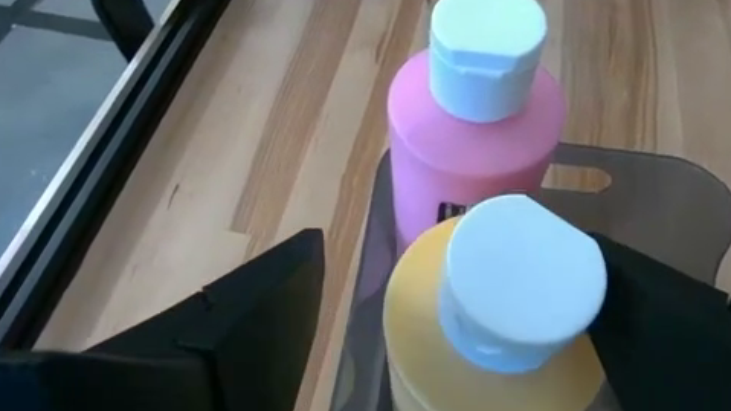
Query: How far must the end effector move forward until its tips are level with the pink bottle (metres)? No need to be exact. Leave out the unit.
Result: 0.02
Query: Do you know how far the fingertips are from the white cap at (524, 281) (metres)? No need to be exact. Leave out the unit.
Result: 0.03
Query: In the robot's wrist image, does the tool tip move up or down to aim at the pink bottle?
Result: up
